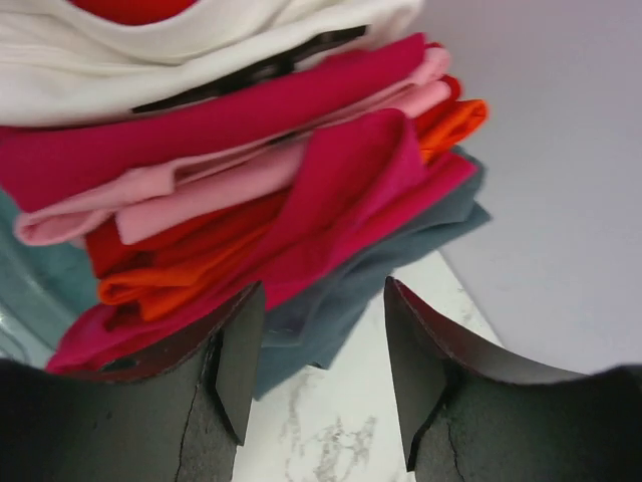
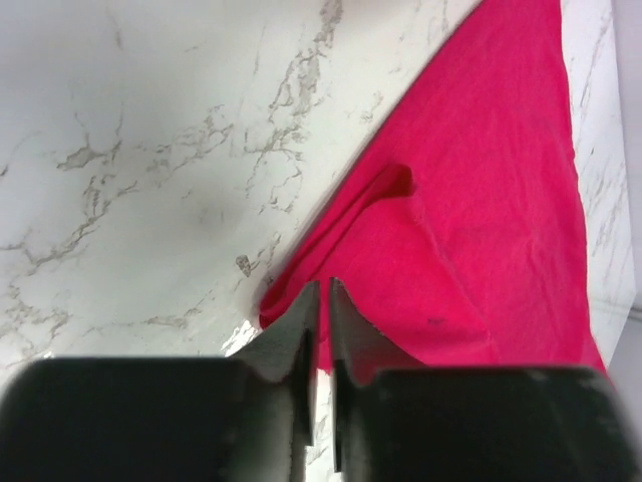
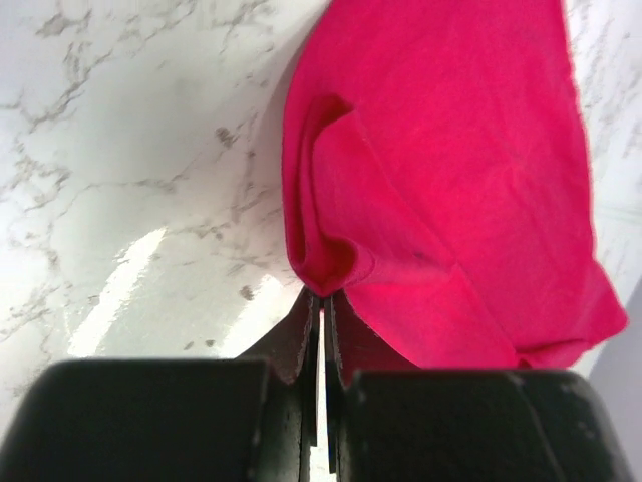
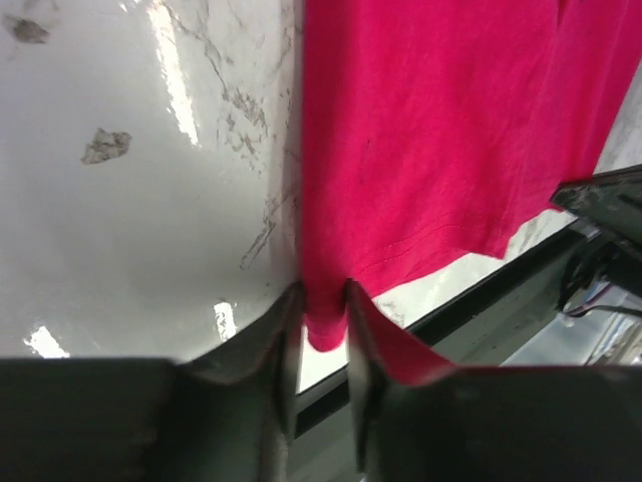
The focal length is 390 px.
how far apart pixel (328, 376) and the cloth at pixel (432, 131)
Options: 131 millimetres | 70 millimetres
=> 131 millimetres
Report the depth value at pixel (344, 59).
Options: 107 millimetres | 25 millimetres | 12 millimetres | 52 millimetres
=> 107 millimetres
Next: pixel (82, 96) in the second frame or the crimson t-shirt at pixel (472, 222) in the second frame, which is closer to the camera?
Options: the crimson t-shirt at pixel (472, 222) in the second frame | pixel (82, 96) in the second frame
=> pixel (82, 96) in the second frame
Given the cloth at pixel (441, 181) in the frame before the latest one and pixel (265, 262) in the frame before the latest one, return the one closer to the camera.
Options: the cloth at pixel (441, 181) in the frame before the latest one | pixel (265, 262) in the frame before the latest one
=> pixel (265, 262) in the frame before the latest one
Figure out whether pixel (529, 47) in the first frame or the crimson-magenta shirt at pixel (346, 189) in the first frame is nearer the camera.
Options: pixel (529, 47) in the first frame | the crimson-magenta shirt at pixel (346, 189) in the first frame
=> the crimson-magenta shirt at pixel (346, 189) in the first frame
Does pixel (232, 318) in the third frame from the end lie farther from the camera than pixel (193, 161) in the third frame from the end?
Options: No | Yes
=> Yes
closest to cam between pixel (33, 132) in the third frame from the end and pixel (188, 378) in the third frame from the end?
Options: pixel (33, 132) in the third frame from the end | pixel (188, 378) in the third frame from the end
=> pixel (188, 378) in the third frame from the end
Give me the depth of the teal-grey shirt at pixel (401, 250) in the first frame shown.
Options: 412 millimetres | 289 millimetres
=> 289 millimetres
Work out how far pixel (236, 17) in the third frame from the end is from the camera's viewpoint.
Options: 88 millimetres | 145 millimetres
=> 145 millimetres
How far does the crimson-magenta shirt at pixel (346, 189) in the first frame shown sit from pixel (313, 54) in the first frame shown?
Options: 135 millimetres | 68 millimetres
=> 68 millimetres
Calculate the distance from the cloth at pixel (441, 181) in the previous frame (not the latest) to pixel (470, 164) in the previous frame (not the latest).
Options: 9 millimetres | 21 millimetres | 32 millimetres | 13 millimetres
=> 32 millimetres
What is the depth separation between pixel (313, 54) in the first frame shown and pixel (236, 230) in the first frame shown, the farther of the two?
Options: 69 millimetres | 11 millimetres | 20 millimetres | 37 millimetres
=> 37 millimetres
